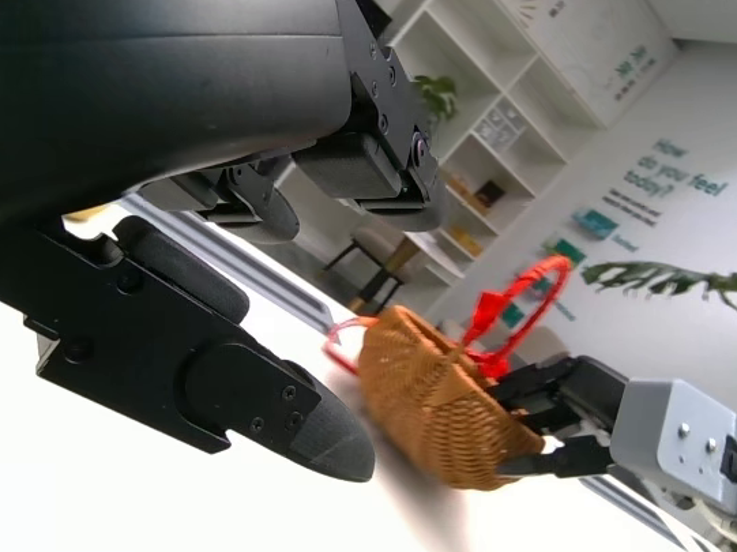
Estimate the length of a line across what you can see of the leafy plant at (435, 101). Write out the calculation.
Actual size ≈ 25.6 cm
Opposite edges: (435, 79), (435, 117)
Size in the image = 117 − 79 = 38 px
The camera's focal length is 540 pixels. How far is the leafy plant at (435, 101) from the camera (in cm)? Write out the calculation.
Depth = focal length × actual size ÷ size in the image = 540 × 25.6 ÷ 38 = 363.8 cm
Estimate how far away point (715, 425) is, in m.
0.277
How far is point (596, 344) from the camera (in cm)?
297.8
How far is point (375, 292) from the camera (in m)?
3.304
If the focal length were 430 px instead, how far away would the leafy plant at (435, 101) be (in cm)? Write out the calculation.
Depth = focal length × actual size ÷ size in the image = 430 × 25.6 ÷ 38 = 289.7 cm
